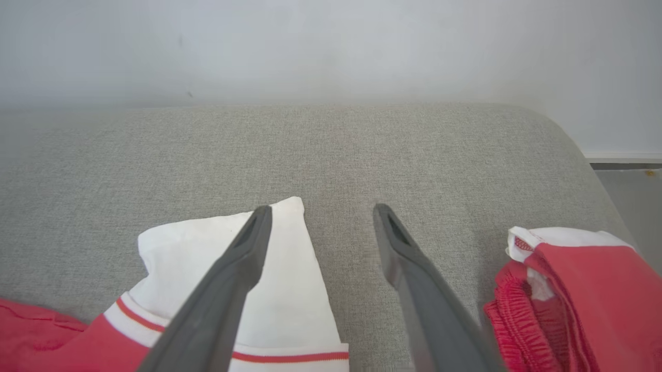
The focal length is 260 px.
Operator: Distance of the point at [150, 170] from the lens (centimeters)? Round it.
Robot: 23 centimeters
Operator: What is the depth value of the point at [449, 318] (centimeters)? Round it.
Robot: 6 centimeters
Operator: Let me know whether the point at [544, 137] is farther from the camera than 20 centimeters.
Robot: Yes
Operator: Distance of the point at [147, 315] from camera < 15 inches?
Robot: Yes
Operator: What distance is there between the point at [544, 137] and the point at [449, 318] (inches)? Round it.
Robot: 13 inches
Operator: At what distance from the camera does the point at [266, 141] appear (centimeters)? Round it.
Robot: 25 centimeters
